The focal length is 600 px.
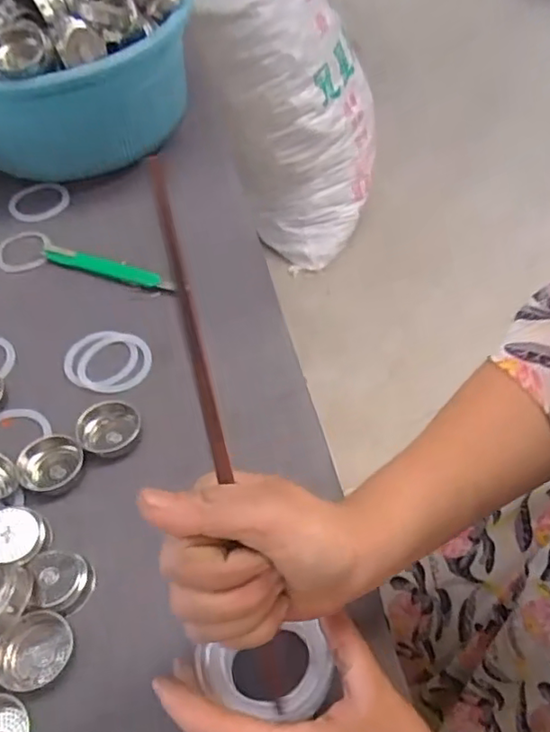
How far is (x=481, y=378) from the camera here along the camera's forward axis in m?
0.318

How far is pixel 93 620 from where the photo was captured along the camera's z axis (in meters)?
0.357

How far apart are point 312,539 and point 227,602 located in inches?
1.68

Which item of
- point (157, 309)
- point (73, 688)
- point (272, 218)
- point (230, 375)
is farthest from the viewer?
point (272, 218)

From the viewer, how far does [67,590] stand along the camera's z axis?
36.3cm

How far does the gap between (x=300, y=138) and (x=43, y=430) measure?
114.9 centimetres

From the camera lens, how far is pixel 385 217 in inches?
66.94

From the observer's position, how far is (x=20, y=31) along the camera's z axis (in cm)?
57.6

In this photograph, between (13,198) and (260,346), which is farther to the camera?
(13,198)

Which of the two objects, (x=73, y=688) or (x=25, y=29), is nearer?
(x=73, y=688)

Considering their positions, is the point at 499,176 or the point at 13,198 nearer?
the point at 13,198

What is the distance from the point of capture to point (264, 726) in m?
0.241

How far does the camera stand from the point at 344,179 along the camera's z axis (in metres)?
1.577

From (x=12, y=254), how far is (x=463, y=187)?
1478mm

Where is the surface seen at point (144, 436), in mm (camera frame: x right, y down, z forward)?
(-93, 57, 447)

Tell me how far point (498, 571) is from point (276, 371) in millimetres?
233

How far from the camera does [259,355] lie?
1.575 feet

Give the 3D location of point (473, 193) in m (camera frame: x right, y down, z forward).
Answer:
(0.574, -0.467, 1.770)

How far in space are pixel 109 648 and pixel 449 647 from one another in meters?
0.267

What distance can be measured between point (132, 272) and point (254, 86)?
36.34 inches

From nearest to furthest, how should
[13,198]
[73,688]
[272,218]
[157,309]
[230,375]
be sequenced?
[73,688] < [230,375] < [157,309] < [13,198] < [272,218]

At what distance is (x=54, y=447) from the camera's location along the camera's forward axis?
441 mm

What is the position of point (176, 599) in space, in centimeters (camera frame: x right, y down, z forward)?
(-3.8, 9.4, 22.9)
